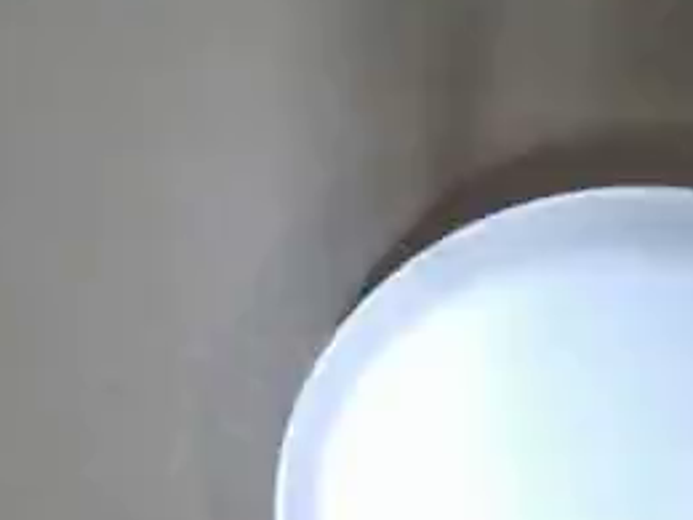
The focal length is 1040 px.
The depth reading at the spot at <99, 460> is 299 millimeters.
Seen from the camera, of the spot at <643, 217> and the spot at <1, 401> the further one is the spot at <1, 401>.
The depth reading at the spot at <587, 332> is 266 millimeters.
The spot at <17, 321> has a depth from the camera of 292 millimeters.
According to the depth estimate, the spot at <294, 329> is 281 millimeters from the camera.
